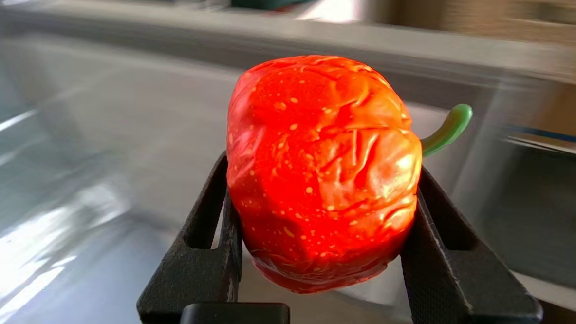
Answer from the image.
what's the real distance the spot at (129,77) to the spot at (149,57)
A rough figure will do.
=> 5 cm
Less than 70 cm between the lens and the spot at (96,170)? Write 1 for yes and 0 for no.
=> 1
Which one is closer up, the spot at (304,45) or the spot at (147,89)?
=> The spot at (304,45)
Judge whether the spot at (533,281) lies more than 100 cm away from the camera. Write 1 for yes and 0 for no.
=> 0
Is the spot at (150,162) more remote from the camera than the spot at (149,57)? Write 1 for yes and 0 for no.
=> 1
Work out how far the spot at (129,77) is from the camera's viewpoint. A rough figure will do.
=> 37 cm
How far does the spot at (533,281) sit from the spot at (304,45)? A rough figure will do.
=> 47 cm
